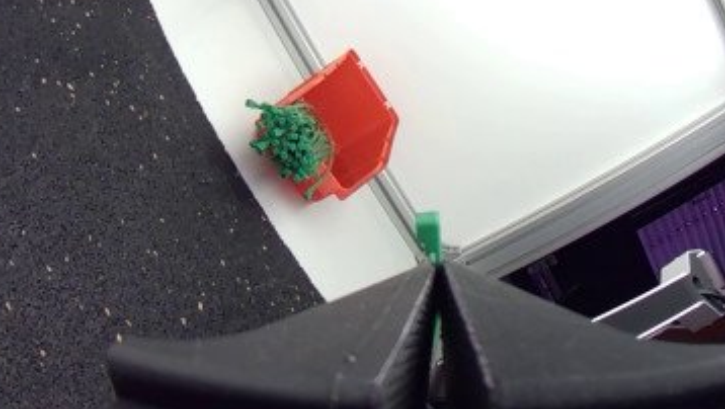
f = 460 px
The z-distance from the camera to the spot at pixel [165, 90] is 445 mm.
Measured from the camera, the spot at pixel [276, 264] is 486 mm away.
The camera is separated from the spot at pixel [412, 29] by 775 mm.
From where the picture was taken, the spot at pixel [144, 144] is about 388 mm away.
From the camera's viewpoint, the farther of the spot at pixel [709, 337] and the spot at pixel [53, 239] is the spot at pixel [709, 337].
The camera depth at the spot at pixel [189, 288] is 366 mm.
The straight-line distance between the spot at pixel [276, 264] and the spot at pixel [165, 90] is 219 mm.
